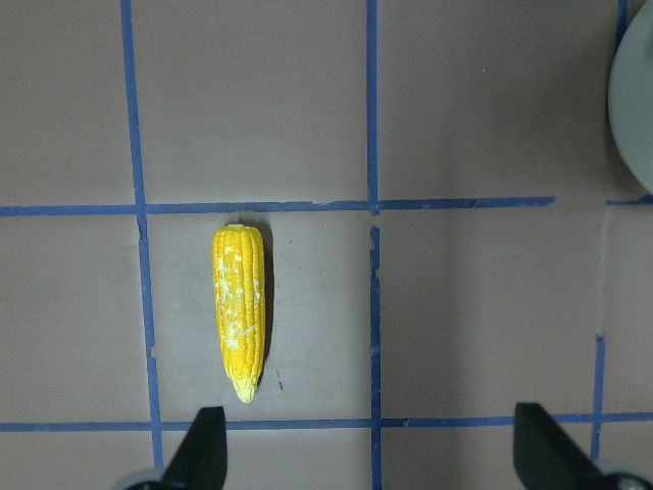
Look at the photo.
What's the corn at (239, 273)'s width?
Just about 46 millimeters.

